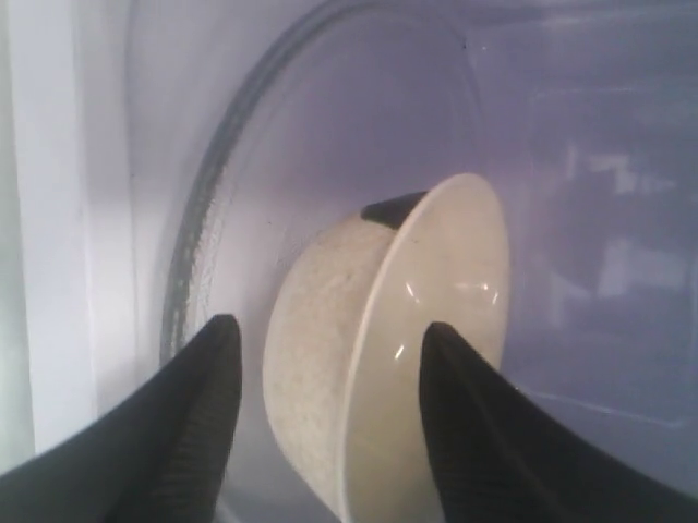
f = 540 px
estimated 3D distance, the surface at (x=28, y=482) to the surface at (x=657, y=493) (centimetres) = 8
real distance the surface at (x=118, y=508) to the surface at (x=211, y=414) (centimetres) = 4
the surface at (x=28, y=482) distance from lens (centimetres) = 6
distance camera to the surface at (x=657, y=493) (centimetres) = 7
the surface at (x=140, y=398) → the surface at (x=473, y=457) length (centimetres) = 6
the surface at (x=473, y=457) z distance from camera (centimetres) = 10
closer one (the surface at (x=211, y=414), the surface at (x=118, y=508)) = surface at (x=118, y=508)
lens-to-surface at (x=492, y=438) distance (centimetres) = 9
